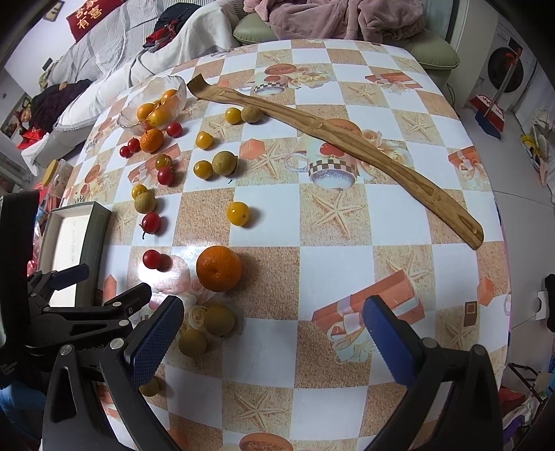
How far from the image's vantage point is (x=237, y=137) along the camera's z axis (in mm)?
237

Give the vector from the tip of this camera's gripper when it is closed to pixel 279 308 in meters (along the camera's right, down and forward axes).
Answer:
(0.005, 0.024, 0.045)

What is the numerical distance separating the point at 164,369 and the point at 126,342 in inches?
5.98

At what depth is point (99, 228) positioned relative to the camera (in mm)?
223

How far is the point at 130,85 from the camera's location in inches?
29.79

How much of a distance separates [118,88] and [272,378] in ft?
4.744

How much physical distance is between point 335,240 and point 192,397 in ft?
0.690

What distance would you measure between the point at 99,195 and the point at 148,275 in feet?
0.648

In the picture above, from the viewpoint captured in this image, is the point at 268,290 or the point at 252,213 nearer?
the point at 268,290

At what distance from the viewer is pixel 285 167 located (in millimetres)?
214

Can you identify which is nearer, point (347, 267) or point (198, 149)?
point (347, 267)

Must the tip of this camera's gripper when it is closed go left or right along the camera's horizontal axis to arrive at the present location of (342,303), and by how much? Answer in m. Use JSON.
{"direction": "right", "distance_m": 0.058}

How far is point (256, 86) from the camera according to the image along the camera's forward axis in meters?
0.268

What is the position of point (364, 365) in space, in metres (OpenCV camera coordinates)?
(0.079, 0.110, 0.146)

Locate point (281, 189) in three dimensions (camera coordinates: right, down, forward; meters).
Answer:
(0.009, -0.046, 0.207)

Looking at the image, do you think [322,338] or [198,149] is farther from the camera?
[198,149]

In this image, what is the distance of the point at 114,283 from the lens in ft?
0.687

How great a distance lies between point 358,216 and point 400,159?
9.3 centimetres

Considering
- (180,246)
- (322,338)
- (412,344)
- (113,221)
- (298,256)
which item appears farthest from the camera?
(113,221)

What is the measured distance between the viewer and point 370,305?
0.100 m

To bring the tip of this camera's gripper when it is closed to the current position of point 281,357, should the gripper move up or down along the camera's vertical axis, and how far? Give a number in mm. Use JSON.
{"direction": "down", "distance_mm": 66}

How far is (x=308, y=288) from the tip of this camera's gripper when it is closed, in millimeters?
55

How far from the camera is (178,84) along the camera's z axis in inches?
10.40

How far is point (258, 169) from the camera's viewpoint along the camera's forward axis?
0.218 metres

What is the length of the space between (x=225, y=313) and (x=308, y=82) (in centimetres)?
32.0

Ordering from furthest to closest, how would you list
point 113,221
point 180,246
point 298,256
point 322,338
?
1. point 113,221
2. point 180,246
3. point 298,256
4. point 322,338

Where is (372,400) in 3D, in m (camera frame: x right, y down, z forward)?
(0.090, 0.147, 0.133)
